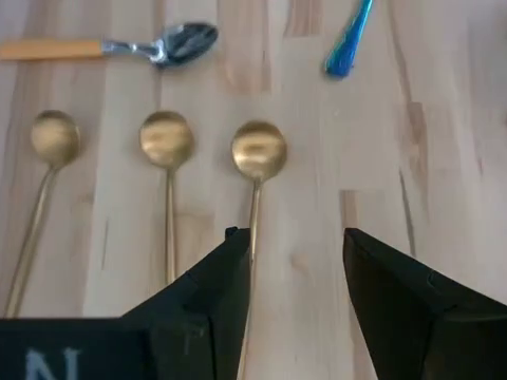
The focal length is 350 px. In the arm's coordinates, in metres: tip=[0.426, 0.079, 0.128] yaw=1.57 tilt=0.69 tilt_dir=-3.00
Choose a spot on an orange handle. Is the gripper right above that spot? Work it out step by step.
Orange handle: pixel (24, 49)
Spot straight below the gripper: (310, 274)
Error right in the image ~ -0.228 m
Error up in the image ~ 0.179 m
Image right, in the arm's axes = (cos(yaw), sin(yaw)) = (cos(1.57), sin(1.57)) = (0.001, 1.000)
Image up, in the arm's axes = (-sin(yaw), cos(yaw)) = (-1.000, 0.001)
Move = error right * image right + error up * image up = -0.228 * (0.001, 1.000) + 0.179 * (-1.000, 0.001) = (-0.179, -0.228) m
Goal = tip + move = (0.426, 0.079) + (-0.179, -0.228) = (0.247, -0.149) m
Distance to move = sqrt((-0.179)**2 + (-0.228)**2) = 0.290 m
Lined up (within 0.02 m)? 0.290 >= 0.02, so no
